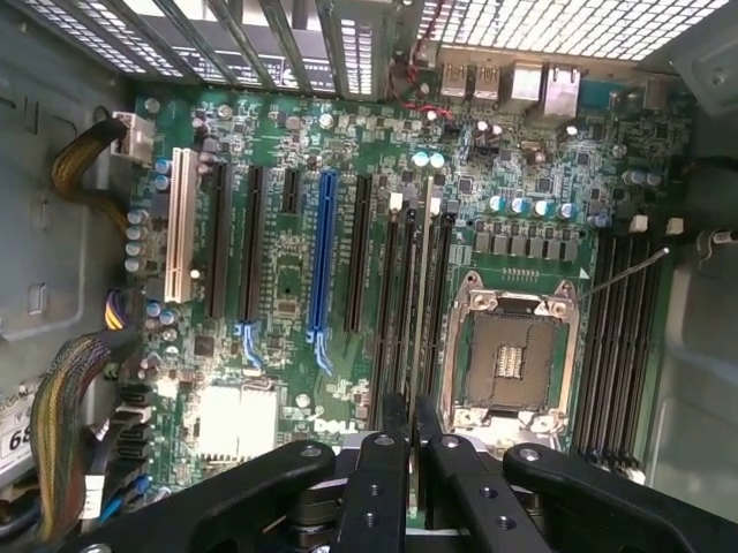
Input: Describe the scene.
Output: A black gripper reaches into an open computer case over a green Dell motherboard. The board has an empty-looking processor socket, memory slots on both sides of it, and white, black and blue expansion slots. Bundles of cables run along the left side.
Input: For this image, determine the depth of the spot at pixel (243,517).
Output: About 8.6cm.
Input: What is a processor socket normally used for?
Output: Holding and connecting a CPU
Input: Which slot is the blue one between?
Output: Two black slots
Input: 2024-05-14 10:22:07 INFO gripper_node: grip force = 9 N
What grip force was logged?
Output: 9 N
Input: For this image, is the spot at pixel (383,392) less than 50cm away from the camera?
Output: yes
